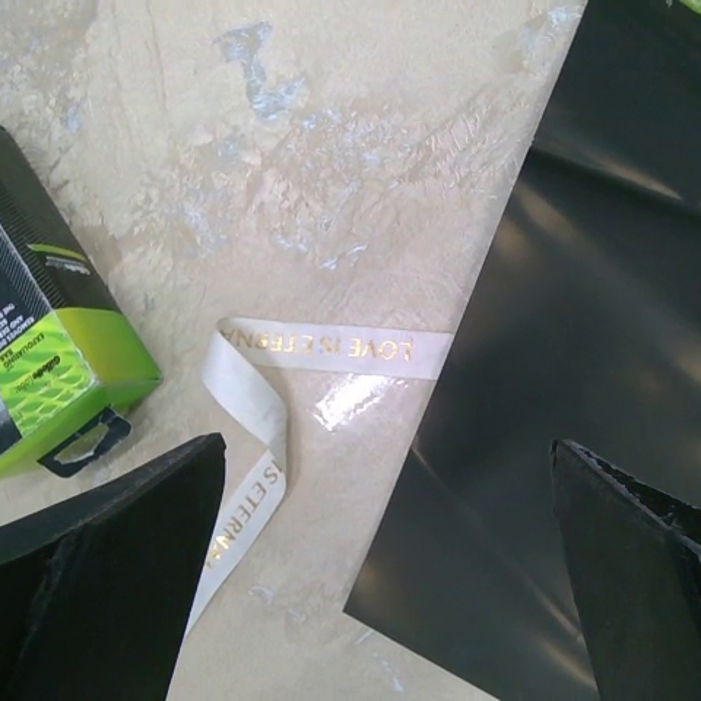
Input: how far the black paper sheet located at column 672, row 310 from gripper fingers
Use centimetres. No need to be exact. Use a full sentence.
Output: The black paper sheet located at column 672, row 310 lies roughly 19cm from the fingertips.
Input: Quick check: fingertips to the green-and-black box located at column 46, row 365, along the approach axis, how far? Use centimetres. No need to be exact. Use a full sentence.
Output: In the pointing direction, the distance still to close between the jaws and the green-and-black box is 10cm.
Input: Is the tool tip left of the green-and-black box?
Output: nope
